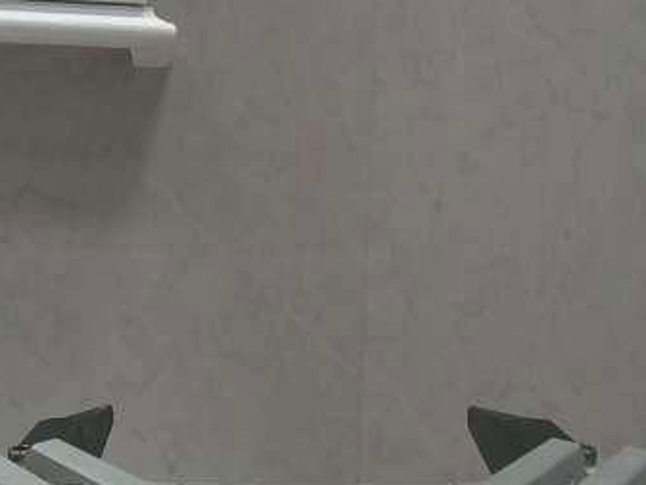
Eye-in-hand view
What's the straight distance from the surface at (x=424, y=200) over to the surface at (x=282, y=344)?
16.6 centimetres
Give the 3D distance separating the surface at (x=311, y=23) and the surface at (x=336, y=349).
26.4 centimetres
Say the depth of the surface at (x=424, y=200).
62.3 centimetres
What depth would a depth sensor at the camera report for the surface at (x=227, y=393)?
60.8 centimetres
